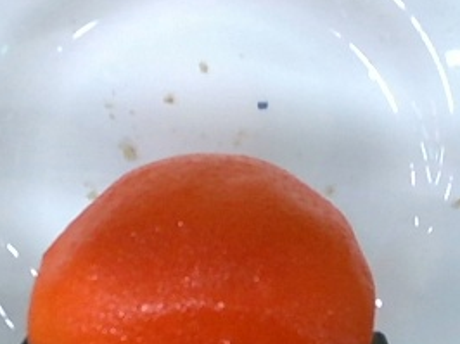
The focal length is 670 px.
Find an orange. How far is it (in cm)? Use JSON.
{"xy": [201, 317], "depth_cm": 12.8}
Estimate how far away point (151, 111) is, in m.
0.23
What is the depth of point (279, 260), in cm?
13.7
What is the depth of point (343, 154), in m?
0.24
